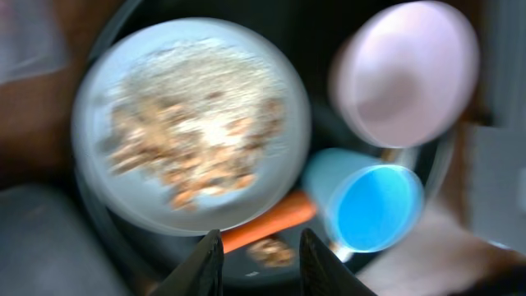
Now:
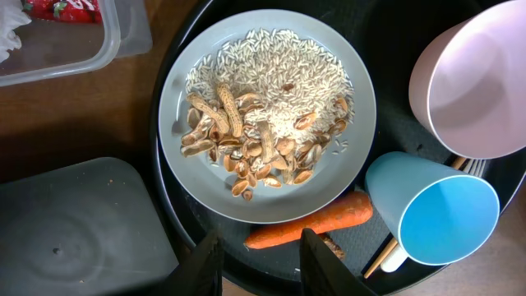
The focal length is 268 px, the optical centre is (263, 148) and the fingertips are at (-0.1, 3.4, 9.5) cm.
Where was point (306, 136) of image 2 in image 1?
[242, 141]
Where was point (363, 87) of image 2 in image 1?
[295, 89]
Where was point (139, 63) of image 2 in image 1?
[56, 82]
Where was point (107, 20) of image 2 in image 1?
out of view
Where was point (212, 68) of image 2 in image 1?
[134, 82]
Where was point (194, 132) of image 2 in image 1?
[125, 148]
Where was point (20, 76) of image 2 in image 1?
out of view
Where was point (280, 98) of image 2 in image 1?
[209, 107]
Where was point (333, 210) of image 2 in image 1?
[278, 210]
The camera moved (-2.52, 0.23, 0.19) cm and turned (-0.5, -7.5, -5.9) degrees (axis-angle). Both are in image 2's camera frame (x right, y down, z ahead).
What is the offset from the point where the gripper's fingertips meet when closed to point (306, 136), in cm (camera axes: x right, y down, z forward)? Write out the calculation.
Same point in image 1: (242, 141)
Lens distortion: small
With the camera's turn undone = (242, 141) rotated by (0.5, 7.5, 5.9) degrees = (278, 138)
Shift in x = 278 - 306 = -28 px
Pixels from centre = 278 - 263 = 15 px
Depth = (focal length * move right - pixels from centre * move ahead) / shift = (268 * (-2.52) - 15 * 0.19) / (-28) = (-675.36 - 2.85) / (-28) = -678.21 / (-28) = 24.2 cm
Right of the camera = (x - centre x) * depth / focal length = (306 - 263) * 24.2 / 268 = 3.9 cm
Down from the camera = (y - centre y) * depth / focal length = (136 - 148) * 24.2 / 268 = -1.1 cm
From the fingertips = (right, down, depth) - fingertips = (3.9, -1.1, 24.2) - (-0.1, 3.4, 9.5) = (4.0, -4.5, 14.7) cm
Would the fingertips close on that exact spot? no
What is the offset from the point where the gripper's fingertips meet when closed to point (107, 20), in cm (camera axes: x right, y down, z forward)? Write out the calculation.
Same point in image 1: out of view, so can't triangulate
Estimated depth: about 12.8 cm
Right of the camera: about -7.6 cm
Down from the camera: about -6.2 cm
From the fingertips = (right, down, depth) - fingertips = (-7.6, -6.2, 12.8) - (-0.1, 3.4, 9.5) = (-7.5, -9.6, 3.3) cm
Would the fingertips close on that exact spot? no
